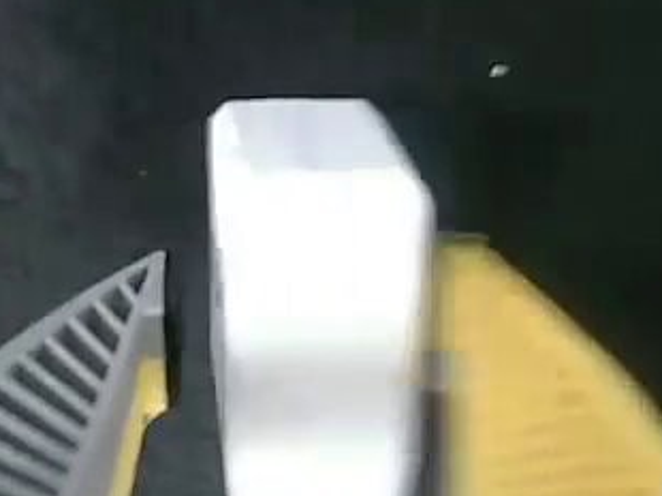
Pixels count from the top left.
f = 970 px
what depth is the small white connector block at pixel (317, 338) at approx. 10.7 centimetres
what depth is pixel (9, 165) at approx. 12.8 centimetres
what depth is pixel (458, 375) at approx. 10.6 centimetres
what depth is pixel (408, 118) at approx. 12.8 centimetres
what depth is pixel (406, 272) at approx. 10.6 centimetres
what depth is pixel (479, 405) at approx. 10.2 centimetres
